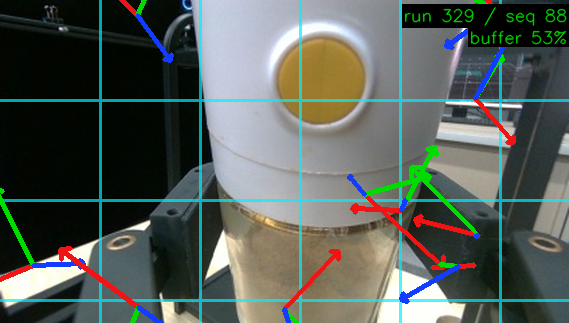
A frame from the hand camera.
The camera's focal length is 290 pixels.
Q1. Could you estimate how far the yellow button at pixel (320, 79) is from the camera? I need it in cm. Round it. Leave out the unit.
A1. 5

